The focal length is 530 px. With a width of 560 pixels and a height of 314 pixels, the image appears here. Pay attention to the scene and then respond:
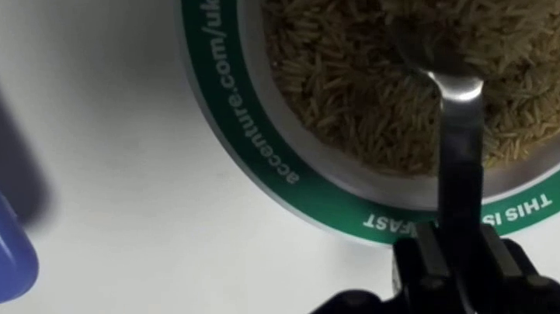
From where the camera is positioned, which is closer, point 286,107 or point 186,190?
point 286,107

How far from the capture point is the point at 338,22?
17.1 centimetres

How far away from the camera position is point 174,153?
0.768 feet

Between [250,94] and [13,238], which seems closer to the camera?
[250,94]

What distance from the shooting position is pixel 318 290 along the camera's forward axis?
0.260m

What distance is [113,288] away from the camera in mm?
263

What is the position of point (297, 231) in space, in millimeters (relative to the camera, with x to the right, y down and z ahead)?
(8, 35, 246)

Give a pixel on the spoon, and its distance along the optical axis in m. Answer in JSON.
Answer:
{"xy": [460, 90], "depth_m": 0.145}

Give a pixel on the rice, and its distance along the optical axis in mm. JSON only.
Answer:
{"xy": [352, 98], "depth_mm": 183}

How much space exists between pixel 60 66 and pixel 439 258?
0.540ft

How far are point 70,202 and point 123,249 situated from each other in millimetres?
31

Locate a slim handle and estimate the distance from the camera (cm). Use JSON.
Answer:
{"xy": [460, 160], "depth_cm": 14.6}

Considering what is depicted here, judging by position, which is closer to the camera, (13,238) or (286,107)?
(286,107)

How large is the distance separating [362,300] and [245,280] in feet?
0.479

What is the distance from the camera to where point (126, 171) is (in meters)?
0.238

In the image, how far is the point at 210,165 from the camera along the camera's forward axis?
236 millimetres

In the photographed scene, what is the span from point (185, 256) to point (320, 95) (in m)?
0.117

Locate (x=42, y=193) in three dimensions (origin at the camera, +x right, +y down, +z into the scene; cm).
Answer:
(-10.1, 1.7, 24.4)

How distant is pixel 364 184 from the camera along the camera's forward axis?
185 millimetres

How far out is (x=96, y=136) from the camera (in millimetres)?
233
